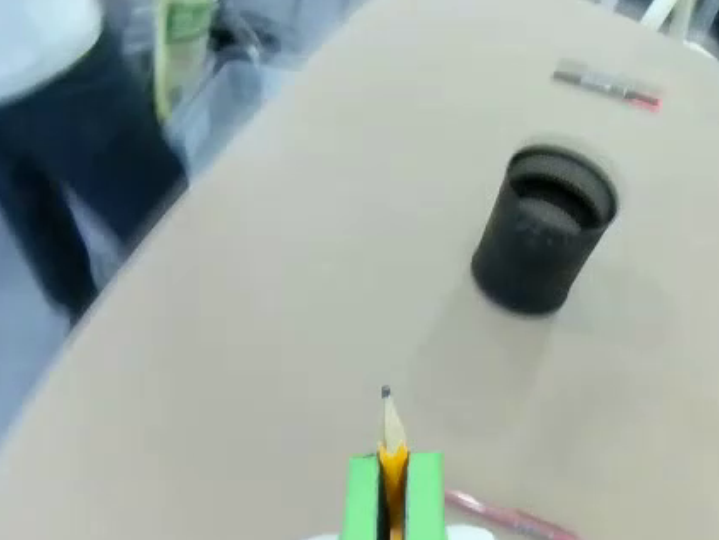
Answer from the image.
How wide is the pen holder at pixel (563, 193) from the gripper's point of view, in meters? About 0.073 meters.
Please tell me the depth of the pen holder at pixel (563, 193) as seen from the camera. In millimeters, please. About 445 millimeters.
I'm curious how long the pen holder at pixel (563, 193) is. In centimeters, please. About 12.5 centimeters.
